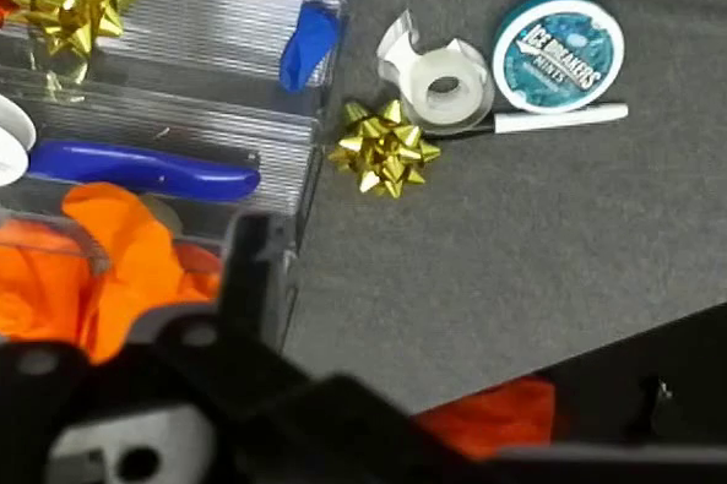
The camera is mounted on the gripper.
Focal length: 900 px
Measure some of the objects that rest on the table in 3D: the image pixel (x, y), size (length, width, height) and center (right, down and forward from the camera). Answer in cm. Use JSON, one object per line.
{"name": "clear tape roll", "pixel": [446, 90], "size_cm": [7.6, 5.9, 1.7], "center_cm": [4.2, -9.9, 54.9]}

